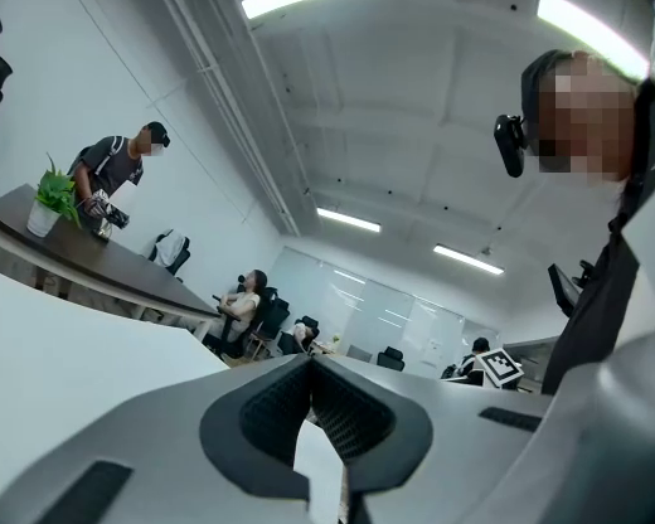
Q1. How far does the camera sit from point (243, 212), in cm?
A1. I'd say 348 cm.

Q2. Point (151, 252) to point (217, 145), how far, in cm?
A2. Somewhere around 194 cm.

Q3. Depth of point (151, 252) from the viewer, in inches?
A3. The depth is 79 in.

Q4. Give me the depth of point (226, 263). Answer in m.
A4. Estimated at 3.41 m.

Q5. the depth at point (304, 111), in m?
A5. Roughly 2.73 m.

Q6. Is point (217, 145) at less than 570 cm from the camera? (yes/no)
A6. yes

